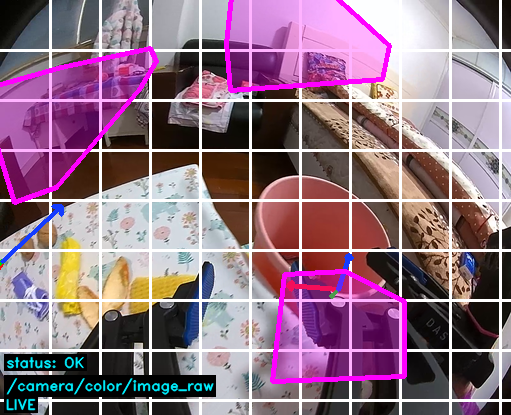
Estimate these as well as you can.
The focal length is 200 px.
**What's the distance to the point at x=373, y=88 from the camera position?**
Roughly 55.1 in from the viewpoint.

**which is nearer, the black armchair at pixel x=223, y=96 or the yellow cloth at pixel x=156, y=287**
The nearer one is the yellow cloth.

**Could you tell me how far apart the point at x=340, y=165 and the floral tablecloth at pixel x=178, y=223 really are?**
Looks like 26.7 in.

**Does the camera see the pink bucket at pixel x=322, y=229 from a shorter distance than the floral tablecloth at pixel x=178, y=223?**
No

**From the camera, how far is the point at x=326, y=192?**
13.5 in or so.

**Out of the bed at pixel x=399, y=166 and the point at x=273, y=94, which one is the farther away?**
The point at x=273, y=94, I'd say.

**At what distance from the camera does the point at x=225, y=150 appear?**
Roughly 49.6 in.

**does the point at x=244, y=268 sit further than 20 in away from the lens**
No

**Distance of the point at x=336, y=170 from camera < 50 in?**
Yes

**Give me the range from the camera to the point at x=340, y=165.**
The depth is 28.3 in.

